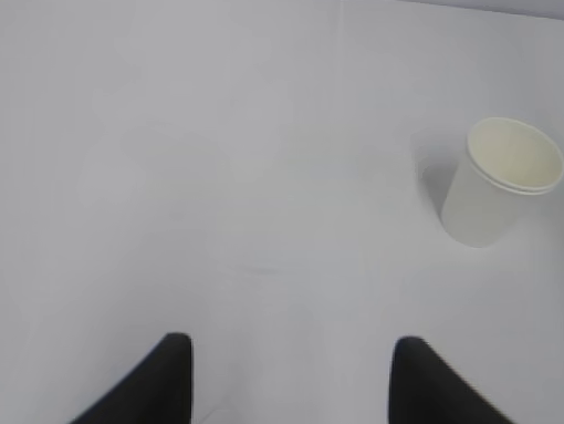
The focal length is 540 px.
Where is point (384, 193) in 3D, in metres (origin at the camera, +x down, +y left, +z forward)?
(-0.016, -0.089, 0.473)

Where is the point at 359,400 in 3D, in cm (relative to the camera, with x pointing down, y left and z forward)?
(12.2, -5.1, 35.3)

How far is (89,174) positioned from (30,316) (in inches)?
5.16

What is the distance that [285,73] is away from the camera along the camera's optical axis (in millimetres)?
566

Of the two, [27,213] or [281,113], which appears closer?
[27,213]

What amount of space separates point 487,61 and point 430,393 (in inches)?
23.62

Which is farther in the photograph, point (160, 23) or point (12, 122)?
point (160, 23)

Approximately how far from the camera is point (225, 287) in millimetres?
396

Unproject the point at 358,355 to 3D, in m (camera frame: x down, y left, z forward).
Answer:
(0.099, -0.053, 0.372)

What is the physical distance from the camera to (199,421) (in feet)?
1.092

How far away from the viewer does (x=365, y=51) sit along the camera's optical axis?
60.6cm

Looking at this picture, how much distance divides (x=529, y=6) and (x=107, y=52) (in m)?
0.506

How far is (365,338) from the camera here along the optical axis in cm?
38.1

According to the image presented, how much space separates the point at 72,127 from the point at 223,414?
0.287m

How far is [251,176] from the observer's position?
469 mm

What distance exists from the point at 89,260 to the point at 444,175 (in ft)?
1.019

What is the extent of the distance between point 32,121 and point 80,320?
208mm

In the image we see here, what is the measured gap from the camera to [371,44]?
61.6 centimetres

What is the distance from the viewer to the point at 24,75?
52.0 centimetres

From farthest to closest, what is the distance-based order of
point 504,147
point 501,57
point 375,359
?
1. point 501,57
2. point 504,147
3. point 375,359

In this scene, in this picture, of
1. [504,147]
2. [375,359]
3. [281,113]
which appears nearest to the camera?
[375,359]

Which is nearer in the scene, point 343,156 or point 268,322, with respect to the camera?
point 268,322

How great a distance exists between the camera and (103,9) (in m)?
0.604
